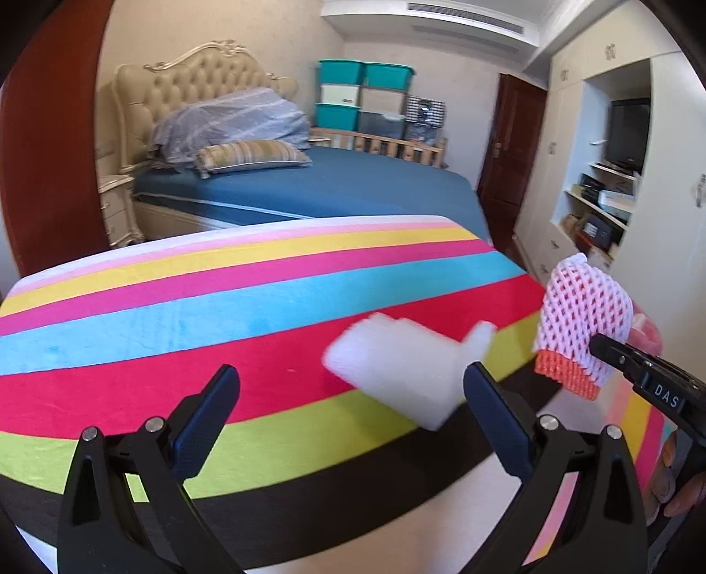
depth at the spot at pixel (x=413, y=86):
3.121 m
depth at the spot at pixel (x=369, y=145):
3.049 m
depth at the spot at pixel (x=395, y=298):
0.267 m
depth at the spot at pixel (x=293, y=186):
1.003 m
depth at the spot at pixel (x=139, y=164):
1.207 m
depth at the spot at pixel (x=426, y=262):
0.337 m
